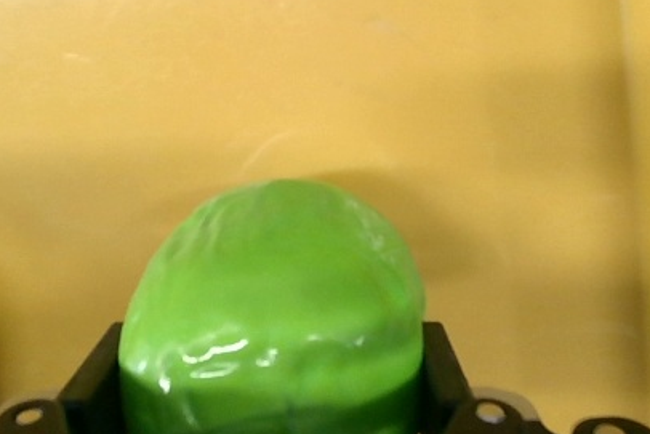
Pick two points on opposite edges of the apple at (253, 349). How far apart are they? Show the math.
Physical span ≈ 6.5 cm
Endpoints: (119, 349), (423, 349)
Span in pixels = 423 − 119 = 304 px
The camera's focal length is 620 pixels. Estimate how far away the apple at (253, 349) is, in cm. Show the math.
Depth = focal length × physical span / span in pixels = 620 × 6.5 / 304 = 13.3 cm
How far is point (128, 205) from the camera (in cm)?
19.8
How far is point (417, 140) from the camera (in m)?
0.179
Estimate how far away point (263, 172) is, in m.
0.190
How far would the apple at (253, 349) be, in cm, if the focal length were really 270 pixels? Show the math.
Depth = focal length × physical span / span in pixels = 270 × 6.5 / 304 = 5.8 cm
